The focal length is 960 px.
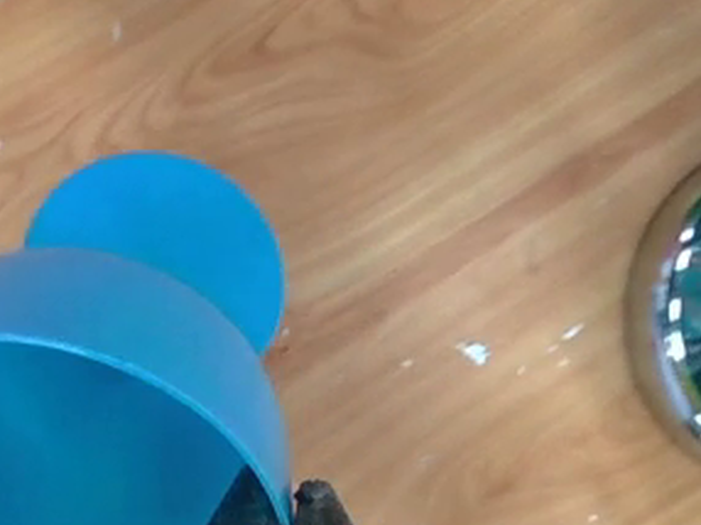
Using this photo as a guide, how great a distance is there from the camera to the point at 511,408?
0.40 meters

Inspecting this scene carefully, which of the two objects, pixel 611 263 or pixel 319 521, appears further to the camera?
pixel 611 263

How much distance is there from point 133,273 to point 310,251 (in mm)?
240

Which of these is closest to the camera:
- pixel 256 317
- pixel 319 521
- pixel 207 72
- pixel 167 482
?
pixel 319 521

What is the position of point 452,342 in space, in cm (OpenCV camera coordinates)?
(4.1, 3.3, 39.6)

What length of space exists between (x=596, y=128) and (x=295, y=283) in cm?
14.0

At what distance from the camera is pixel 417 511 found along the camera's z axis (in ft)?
1.28

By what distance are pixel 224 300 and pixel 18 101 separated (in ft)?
0.52

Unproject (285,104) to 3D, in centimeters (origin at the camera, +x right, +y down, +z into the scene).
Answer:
(-2.6, -6.2, 39.1)

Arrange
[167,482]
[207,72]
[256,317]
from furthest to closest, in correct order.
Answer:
[207,72] → [256,317] → [167,482]

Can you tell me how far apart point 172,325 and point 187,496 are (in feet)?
0.20

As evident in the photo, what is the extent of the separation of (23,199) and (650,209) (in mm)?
255

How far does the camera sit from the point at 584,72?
409 mm

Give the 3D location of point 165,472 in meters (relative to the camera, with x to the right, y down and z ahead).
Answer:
(-0.037, 0.042, 0.187)

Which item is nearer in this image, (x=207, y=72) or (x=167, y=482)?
(x=167, y=482)

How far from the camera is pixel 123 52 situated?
0.38 m

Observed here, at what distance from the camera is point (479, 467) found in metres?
0.40

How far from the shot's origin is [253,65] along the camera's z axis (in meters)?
0.39

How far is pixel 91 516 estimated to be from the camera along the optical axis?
0.596 ft

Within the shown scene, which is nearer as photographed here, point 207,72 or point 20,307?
point 20,307

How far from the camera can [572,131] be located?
407mm

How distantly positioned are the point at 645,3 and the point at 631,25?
11mm

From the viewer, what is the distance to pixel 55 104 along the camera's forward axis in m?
0.38
